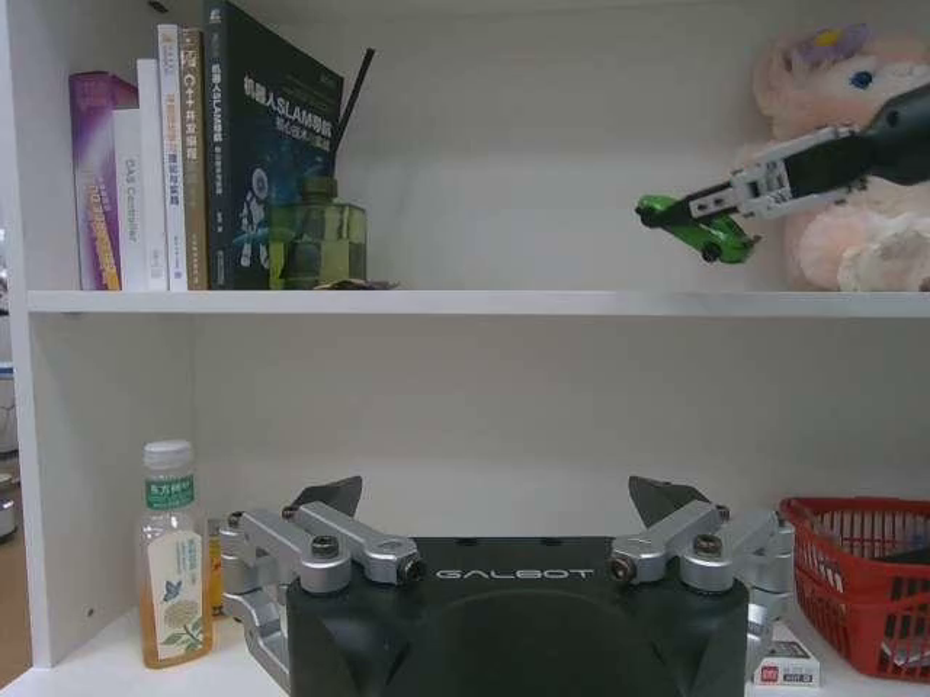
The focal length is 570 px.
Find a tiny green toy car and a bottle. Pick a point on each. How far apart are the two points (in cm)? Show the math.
Tiny green toy car: pixel (721, 240), depth ≈ 34.0 cm
Bottle: pixel (176, 617), depth ≈ 52.4 cm
Gap in the image plane ≈ 52.2 cm
Depth gap = 52.4 − 34.0 = 18.4 cm
Total distance = √(gap in the image plane² + depth gap²) = √(52.2² + 18.4²) = 55.3 cm
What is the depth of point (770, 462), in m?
0.666
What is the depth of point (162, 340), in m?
0.674
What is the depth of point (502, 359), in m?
0.690
